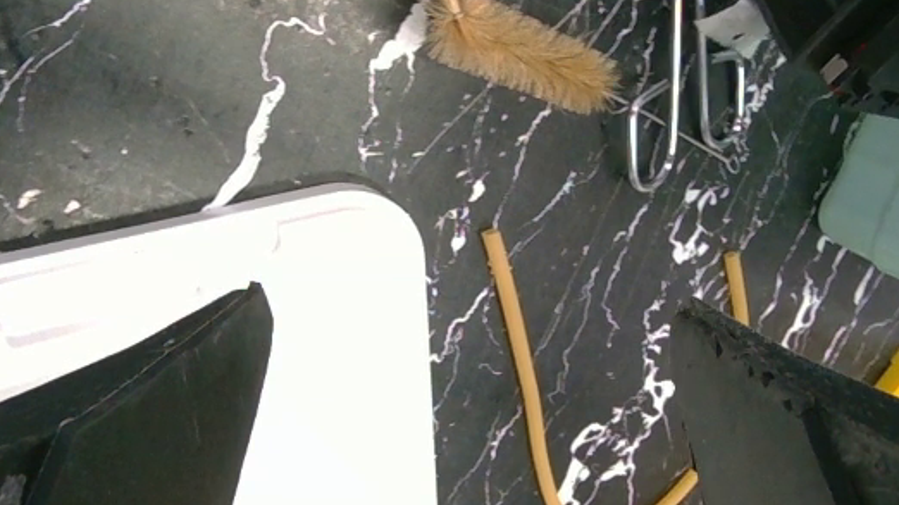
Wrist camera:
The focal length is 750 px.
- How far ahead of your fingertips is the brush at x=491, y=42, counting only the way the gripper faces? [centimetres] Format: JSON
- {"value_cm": 11.9}
